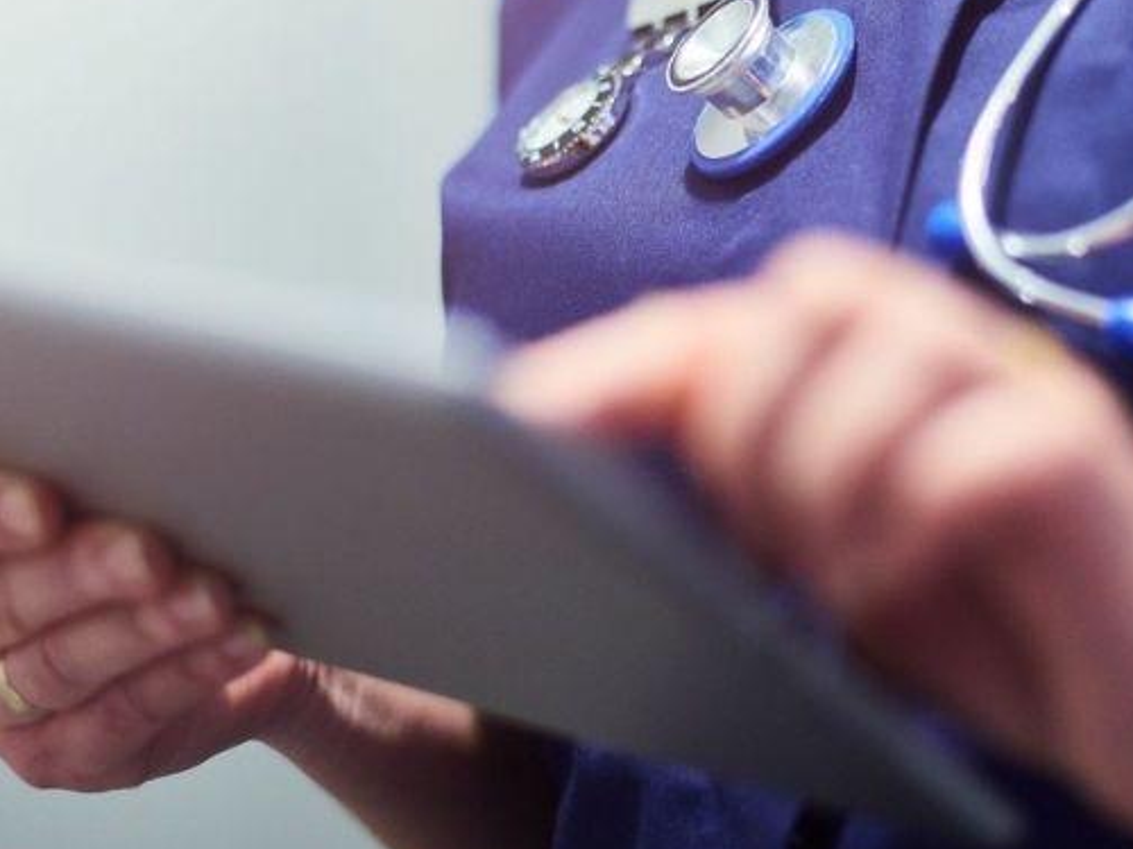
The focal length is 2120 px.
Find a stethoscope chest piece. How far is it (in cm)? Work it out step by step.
Position in the image: (757, 78)
Opposite edges: (692, 161), (823, 10)
Apparent span = sqrt((823 - 692)**2 + (161 - 10)**2) = 200 px
True span ~ 4.6 cm
Depth = focal length * true span / apparent span = 2120 * 4.6 / 200 = 48.8 cm
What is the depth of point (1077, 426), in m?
0.335
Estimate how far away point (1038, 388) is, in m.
0.337
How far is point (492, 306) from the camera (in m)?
0.549
